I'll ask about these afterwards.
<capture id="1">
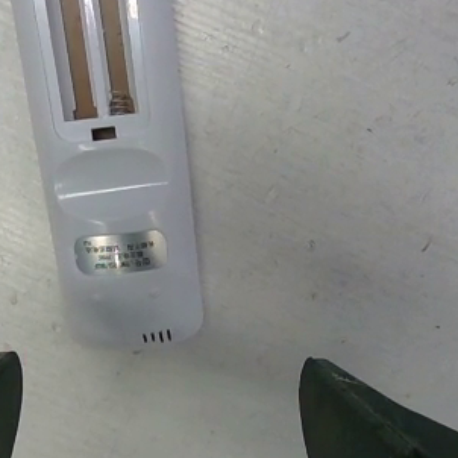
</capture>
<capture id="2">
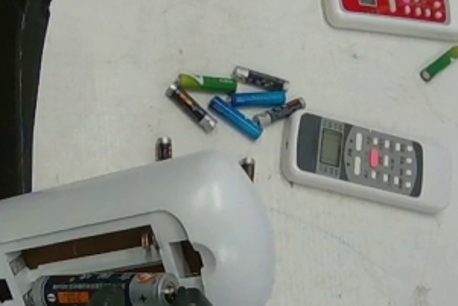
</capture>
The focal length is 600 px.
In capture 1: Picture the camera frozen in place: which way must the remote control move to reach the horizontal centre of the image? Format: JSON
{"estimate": "right"}
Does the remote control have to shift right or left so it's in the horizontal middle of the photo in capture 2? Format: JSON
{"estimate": "left"}
